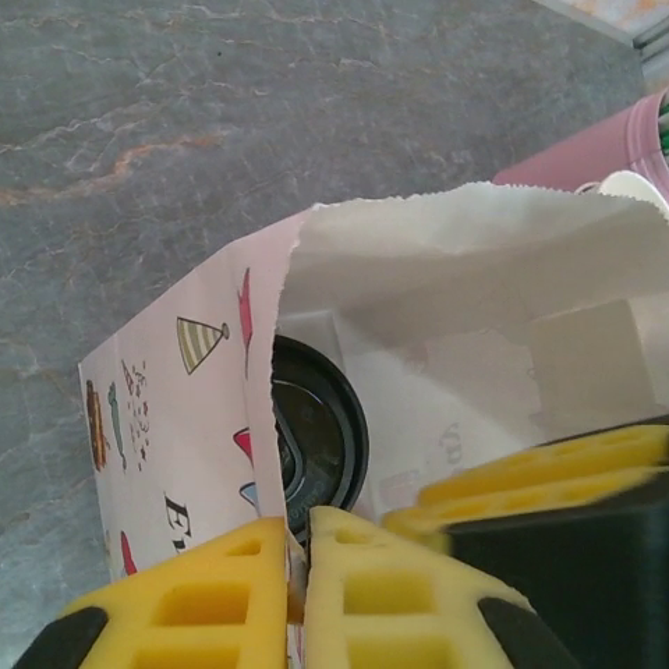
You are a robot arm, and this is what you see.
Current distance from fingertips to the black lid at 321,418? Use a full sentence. The black lid at 321,418 lies roughly 11.9 cm from the fingertips.
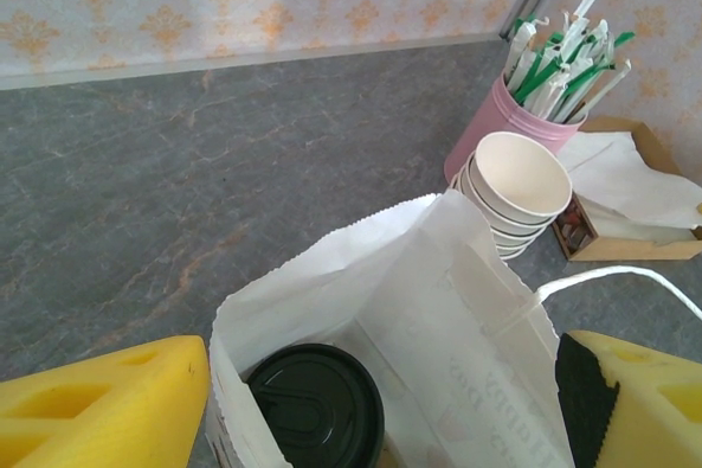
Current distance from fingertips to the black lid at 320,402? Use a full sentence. The black lid at 320,402 lies roughly 18.8 cm from the fingertips.
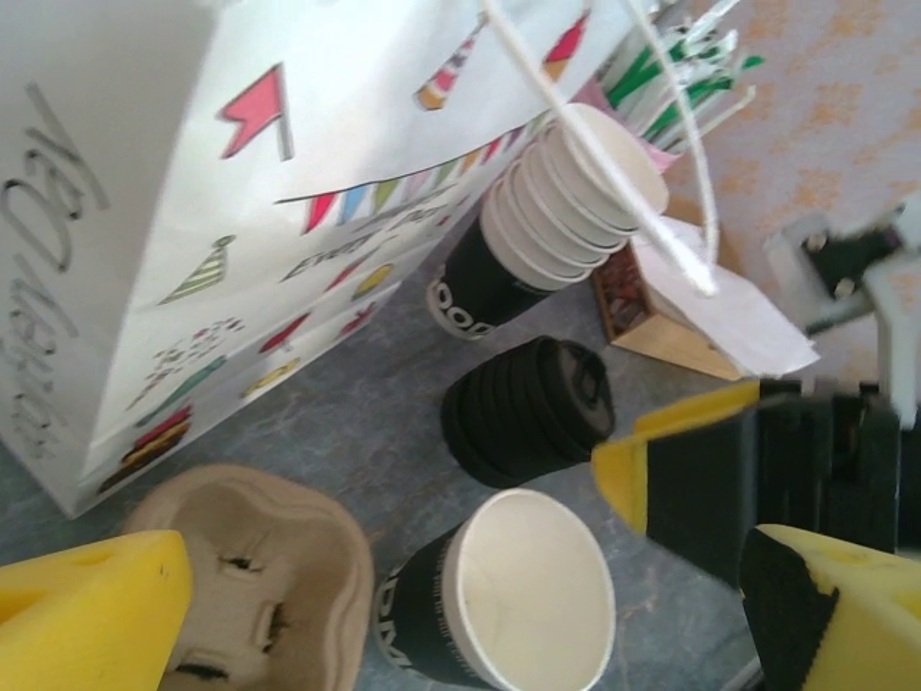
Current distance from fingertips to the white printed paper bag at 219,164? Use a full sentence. The white printed paper bag at 219,164 lies roughly 7.8 cm from the fingertips.
